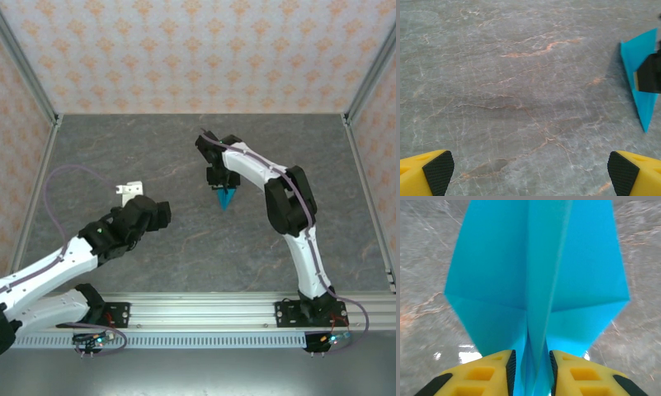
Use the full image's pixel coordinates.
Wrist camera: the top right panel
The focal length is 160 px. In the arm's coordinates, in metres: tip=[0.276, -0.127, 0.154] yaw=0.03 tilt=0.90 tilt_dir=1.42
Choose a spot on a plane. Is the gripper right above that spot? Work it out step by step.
Plane: at (640, 81)
Spot straight below the gripper: (509, 166)
Gap right in the image ≈ 0.199 m
Gap up in the image ≈ 0.122 m
Image right, in the arm's axes = (cos(yaw), sin(yaw)) = (cos(0.03), sin(0.03)) = (1.000, 0.030)
Image up, in the arm's axes = (-sin(yaw), cos(yaw)) = (-0.030, 1.000)
Move = gap right * image right + gap up * image up = 0.199 * (1.000, 0.030) + 0.122 * (-0.030, 1.000) = (0.195, 0.128) m
New position = tip + move = (0.276, -0.127) + (0.195, 0.128) = (0.471, 0.001) m
Distance to move = sqrt(0.195^2 + 0.128^2) = 0.233 m
Lined up (within 0.02 m)? 0.233 >= 0.02, so no
